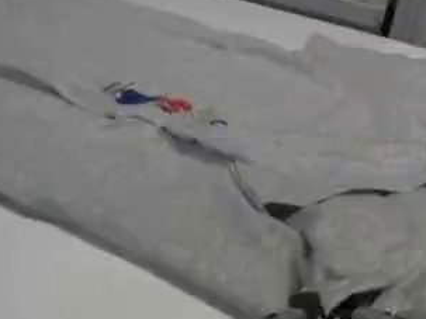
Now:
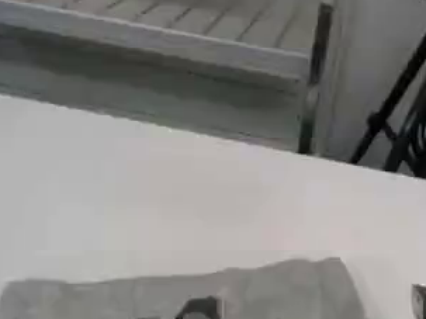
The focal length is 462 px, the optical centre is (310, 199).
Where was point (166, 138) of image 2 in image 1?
[297, 18]
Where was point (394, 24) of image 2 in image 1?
out of view
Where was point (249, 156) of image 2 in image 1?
[346, 32]
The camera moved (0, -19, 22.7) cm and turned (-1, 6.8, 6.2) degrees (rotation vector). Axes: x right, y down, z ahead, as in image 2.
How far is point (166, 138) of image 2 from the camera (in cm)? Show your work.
Same point in image 1: (297, 18)
Lens distortion: small
Without the rotation = (297, 18) rotated by (1, -6.8, -6.2) degrees = (221, 12)
Disparity in y = 12 - 138 = -126 px
Pixels from centre = 12 - 199 = -187 px
Depth = (focal length * move down - pixels from centre * move ahead) / disparity = (462 * (-19) - (-187) * 22.7) / (-126) = (-8778 - (-4244.9)) / (-126) = -4533.1 / (-126) = 36.0 cm
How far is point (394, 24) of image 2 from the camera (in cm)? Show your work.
Same point in image 1: out of view, so can't triangulate
Depth by eye: about 103.5 cm
